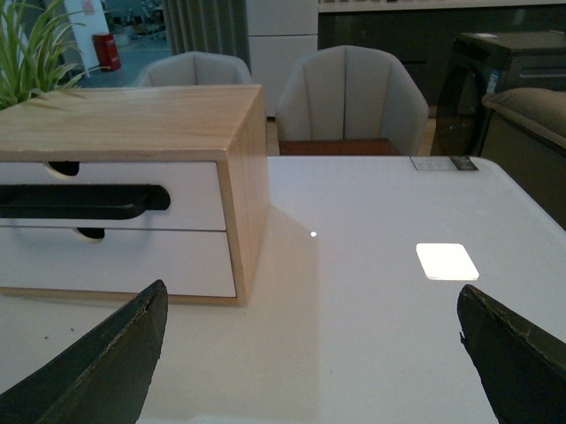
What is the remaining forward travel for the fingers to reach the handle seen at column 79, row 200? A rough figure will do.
23 centimeters

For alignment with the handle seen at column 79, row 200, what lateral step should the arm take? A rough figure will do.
left: 21 centimeters

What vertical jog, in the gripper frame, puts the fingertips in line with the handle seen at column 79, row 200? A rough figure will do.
down: 9 centimeters

